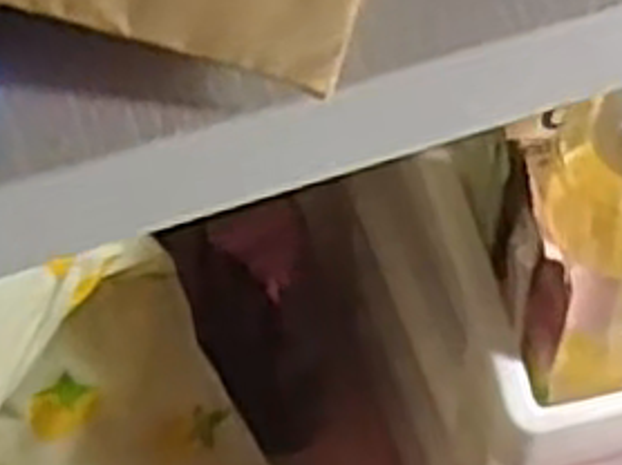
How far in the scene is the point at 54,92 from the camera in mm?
167

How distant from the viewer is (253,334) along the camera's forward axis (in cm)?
55.7

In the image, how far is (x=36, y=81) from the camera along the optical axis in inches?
6.61

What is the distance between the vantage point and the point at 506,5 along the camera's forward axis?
17.2 centimetres

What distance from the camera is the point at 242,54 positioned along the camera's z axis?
16.2cm

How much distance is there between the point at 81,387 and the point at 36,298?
7.36 inches

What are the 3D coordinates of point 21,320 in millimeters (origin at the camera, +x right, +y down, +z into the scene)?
(-62, 19, 322)

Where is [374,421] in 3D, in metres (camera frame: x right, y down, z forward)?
(0.029, 0.086, 0.666)

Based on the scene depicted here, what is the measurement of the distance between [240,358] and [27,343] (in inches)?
9.11

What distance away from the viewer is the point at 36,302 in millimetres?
327

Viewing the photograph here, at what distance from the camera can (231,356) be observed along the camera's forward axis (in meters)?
0.55

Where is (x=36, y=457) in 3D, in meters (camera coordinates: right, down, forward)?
(-0.095, 0.078, 0.520)

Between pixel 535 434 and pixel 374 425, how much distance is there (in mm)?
242

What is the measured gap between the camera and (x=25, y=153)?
0.16 metres

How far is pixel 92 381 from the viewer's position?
509 mm
